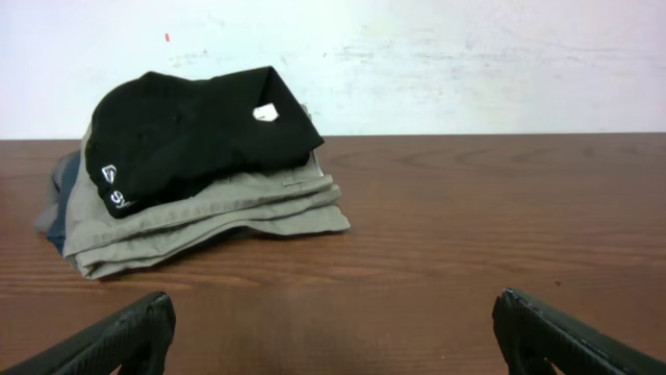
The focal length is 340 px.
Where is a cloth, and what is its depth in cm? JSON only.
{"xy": [278, 202], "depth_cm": 35.8}
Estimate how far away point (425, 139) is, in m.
0.611
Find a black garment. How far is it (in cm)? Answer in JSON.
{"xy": [179, 134], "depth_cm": 33.5}
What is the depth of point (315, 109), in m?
0.585
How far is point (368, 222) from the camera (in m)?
0.401
